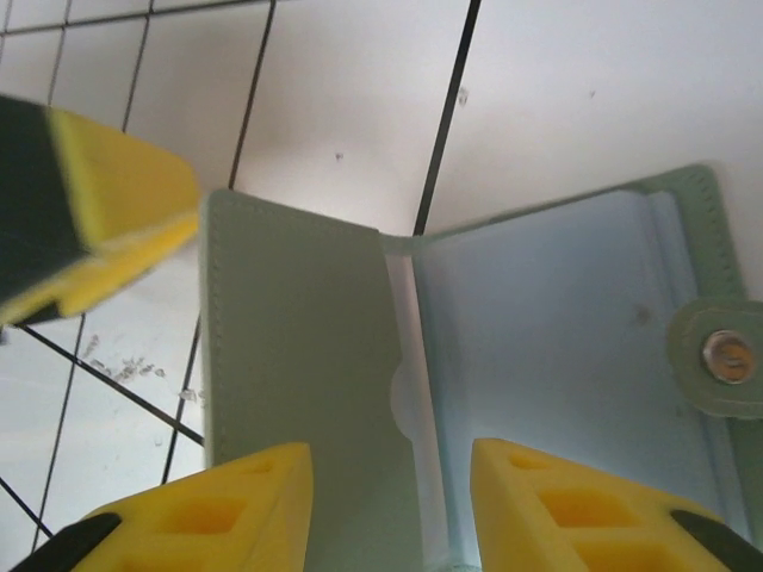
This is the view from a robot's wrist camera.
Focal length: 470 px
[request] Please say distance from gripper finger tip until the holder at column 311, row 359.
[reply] 3.1 cm away.
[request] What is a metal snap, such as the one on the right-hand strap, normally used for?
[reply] It is normally used for fastening something closed.
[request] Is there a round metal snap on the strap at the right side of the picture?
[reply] Yes, a round metal snap is visible on the strap at the right.
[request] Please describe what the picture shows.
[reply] An open grey-green holder with stitched edges and a clear plastic sleeve lies on a white surface crossed by dark lines, with yellow gripper fingers at the bottom and a blurry yellow and black object at the left.
